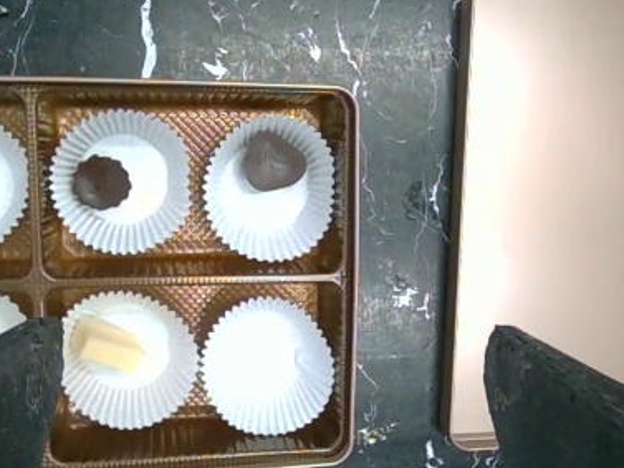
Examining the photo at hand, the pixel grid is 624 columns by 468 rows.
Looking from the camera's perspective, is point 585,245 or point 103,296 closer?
point 103,296

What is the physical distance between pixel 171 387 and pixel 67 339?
6.1 centimetres

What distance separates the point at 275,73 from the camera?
405 millimetres

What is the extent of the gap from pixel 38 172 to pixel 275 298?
137mm

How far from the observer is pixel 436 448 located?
0.452m

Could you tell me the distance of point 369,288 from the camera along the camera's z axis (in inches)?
16.96

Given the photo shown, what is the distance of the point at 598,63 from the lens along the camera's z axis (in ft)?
1.451

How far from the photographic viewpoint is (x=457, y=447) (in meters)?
0.448

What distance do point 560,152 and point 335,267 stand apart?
0.550 feet

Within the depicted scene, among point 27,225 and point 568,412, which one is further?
point 27,225

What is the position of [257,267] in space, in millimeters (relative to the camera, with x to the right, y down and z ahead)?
(-30, 18, 387)

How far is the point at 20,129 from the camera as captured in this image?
358 mm

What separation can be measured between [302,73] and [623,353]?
0.899ft

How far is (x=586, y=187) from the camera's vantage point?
45.1cm

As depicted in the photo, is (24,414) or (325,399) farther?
(325,399)

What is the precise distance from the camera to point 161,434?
15.13 inches

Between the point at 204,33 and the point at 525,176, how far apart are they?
0.684 feet

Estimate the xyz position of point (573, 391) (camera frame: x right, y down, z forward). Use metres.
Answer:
(0.038, 0.023, 0.106)

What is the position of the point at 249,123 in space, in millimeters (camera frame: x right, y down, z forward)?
(-33, -58, 377)

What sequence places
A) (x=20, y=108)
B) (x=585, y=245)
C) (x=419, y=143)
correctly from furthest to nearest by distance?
(x=585, y=245) > (x=419, y=143) > (x=20, y=108)

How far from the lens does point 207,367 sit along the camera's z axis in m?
0.385

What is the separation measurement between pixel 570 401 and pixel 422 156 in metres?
0.330

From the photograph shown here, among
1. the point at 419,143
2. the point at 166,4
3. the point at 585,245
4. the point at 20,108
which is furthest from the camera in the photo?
the point at 585,245
